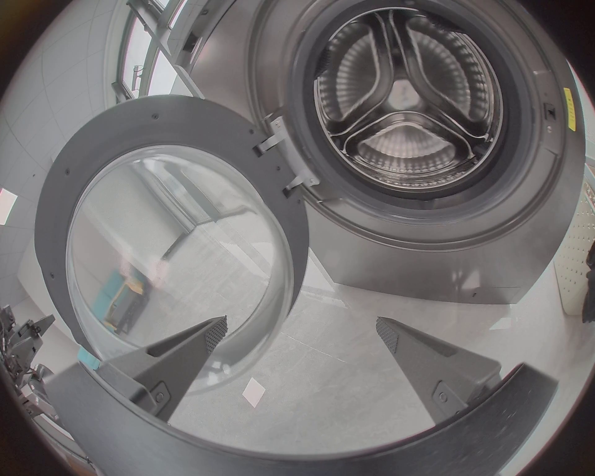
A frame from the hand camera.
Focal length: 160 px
Tell me how far into the scene the point at x=265, y=113 sits, measured from the camera.
1. 109 millimetres 2. 422 millimetres 3. 215 millimetres 4. 56 millimetres
3
How far does the camera sit from the point at x=291, y=129?
1. 515 millimetres 2. 221 millimetres 3. 338 millimetres 4. 786 millimetres
2
Any idea how far the point at x=349, y=294 is from the point at x=273, y=178?
1. 267 millimetres 2. 154 millimetres 3. 461 millimetres
3
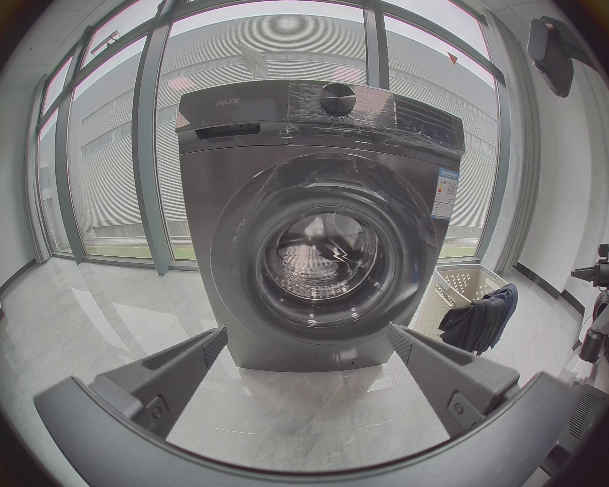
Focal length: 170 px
Tell me how far into the scene the point at x=308, y=181 sits, measured from the camera.
1. 900 millimetres 2. 290 millimetres 3. 511 millimetres 4. 164 millimetres
2
How far does the camera sit from the point at x=158, y=293?
1. 1405 millimetres 2. 875 millimetres 3. 2257 millimetres
2
Any idea how far the point at x=225, y=240 is from the point at x=308, y=181?
1. 100 millimetres 2. 185 millimetres
2
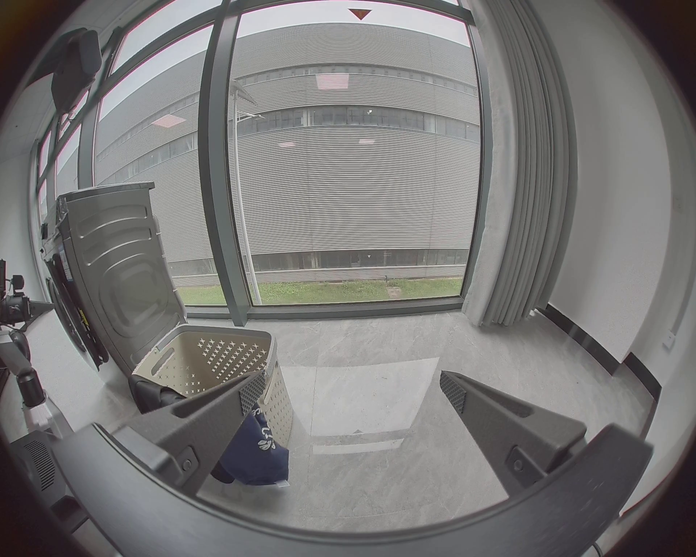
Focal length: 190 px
Tell me how far into the scene the point at x=394, y=372 sits, measured from the camera.
1. 1309 millimetres 2. 740 millimetres 3. 4089 millimetres 4. 2313 millimetres
2
How far does the camera sit from the point at x=286, y=360?
1. 449 millimetres 2. 811 millimetres 3. 1465 millimetres
2
Any idea how far the point at x=480, y=183 is from the point at x=286, y=360?
1. 6528 millimetres 2. 2375 millimetres 3. 3938 millimetres 4. 1433 millimetres
4
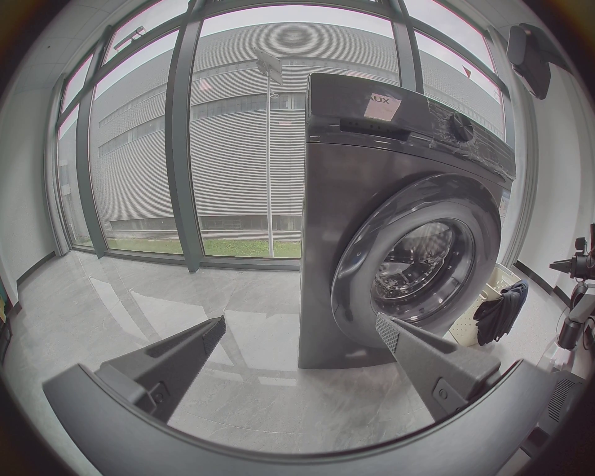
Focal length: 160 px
Tell me how far into the scene the point at x=234, y=96 sits, measured from the camera.
1. 1414 millimetres 2. 751 millimetres 3. 5004 millimetres 4. 2660 millimetres
2
How far does the camera sit from the point at x=211, y=264?
1. 2169 millimetres 2. 4141 millimetres 3. 595 millimetres 4. 1137 millimetres
4
Any idea how far the point at x=211, y=264 is from the point at x=366, y=246?
1. 538 millimetres 2. 1177 millimetres
2
